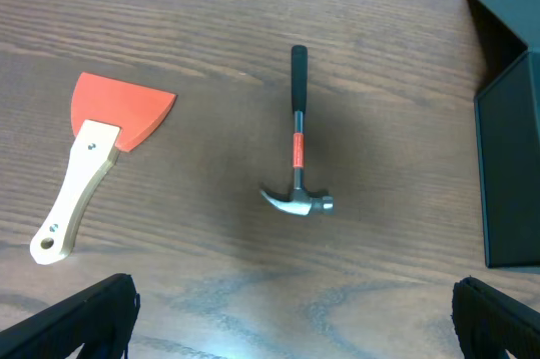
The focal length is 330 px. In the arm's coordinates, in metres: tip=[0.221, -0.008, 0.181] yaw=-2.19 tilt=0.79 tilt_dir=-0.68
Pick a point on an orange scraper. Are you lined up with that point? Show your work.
Orange scraper: pixel (120, 109)
Where the gripper would land if lowered vertically: (278, 291)
Offset right in the picture ≈ -0.156 m
Offset up in the picture ≈ 0.164 m
Picture right, in the arm's axes = (cos(yaw), sin(yaw)) = (cos(-2.19), sin(-2.19)) = (-0.580, -0.814)
Picture up, in the arm's axes = (-sin(yaw), cos(yaw)) = (0.814, -0.580)
Move = offset right × picture right + offset up × picture up = -0.156 × (-0.580, -0.814) + 0.164 × (0.814, -0.580) = (0.224, 0.032) m
Target = tip + move = (0.221, -0.008) + (0.224, 0.032) = (0.445, 0.024) m
Length of the move = √(0.224² + 0.032²) = 0.226 m
Lined up (within 0.02 m)? 0.226 ≥ 0.02, so no
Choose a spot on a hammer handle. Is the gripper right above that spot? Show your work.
Hammer handle: pixel (299, 50)
Where the gripper would land if lowered vertically: (278, 291)
Offset right in the picture ≈ 0.015 m
Offset up in the picture ≈ 0.245 m
Picture right, in the arm's axes = (cos(yaw), sin(yaw)) = (cos(-2.19), sin(-2.19)) = (-0.580, -0.814)
Picture up, in the arm's axes = (-sin(yaw), cos(yaw)) = (0.814, -0.580)
Move = offset right × picture right + offset up × picture up = 0.015 × (-0.580, -0.814) + 0.245 × (0.814, -0.580) = (0.191, -0.154) m
Target = tip + move = (0.221, -0.008) + (0.191, -0.154) = (0.412, -0.162) m
Length of the move = √(0.191² + (-0.154)²) = 0.245 m
Lined up (within 0.02 m)? 0.245 ≥ 0.02, so no
